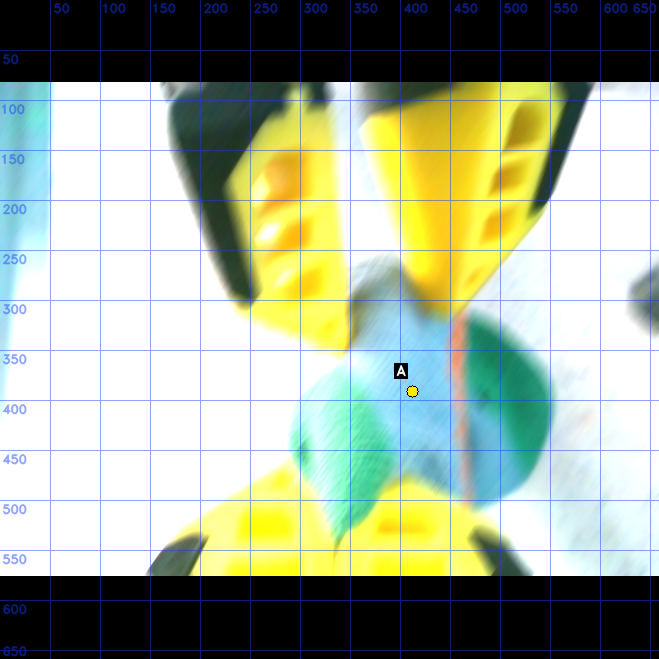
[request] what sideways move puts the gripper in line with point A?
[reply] 1.7 centimeters to the right.
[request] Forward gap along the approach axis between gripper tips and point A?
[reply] Around 0.8 centimeters.
